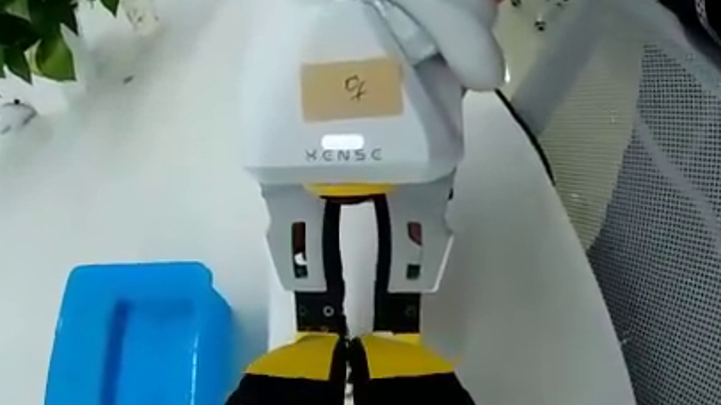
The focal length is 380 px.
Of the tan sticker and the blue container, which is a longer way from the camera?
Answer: The blue container.
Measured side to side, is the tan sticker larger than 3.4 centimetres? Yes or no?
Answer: No.
